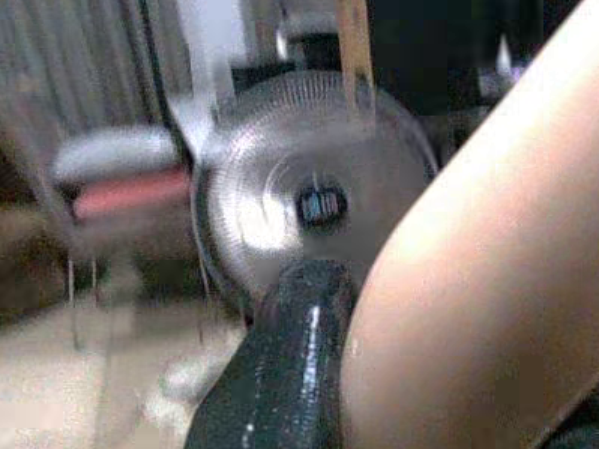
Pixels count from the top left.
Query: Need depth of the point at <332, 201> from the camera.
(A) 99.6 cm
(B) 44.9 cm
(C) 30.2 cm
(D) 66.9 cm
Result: (A) 99.6 cm
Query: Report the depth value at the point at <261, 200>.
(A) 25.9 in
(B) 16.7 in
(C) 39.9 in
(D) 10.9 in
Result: (C) 39.9 in
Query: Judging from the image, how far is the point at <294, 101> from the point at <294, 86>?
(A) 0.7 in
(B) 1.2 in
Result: (B) 1.2 in
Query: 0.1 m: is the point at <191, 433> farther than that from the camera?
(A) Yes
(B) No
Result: (B) No
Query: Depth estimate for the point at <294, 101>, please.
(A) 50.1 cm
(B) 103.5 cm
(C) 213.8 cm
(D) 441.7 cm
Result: (B) 103.5 cm
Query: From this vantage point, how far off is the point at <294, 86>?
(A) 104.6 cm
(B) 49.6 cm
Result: (A) 104.6 cm
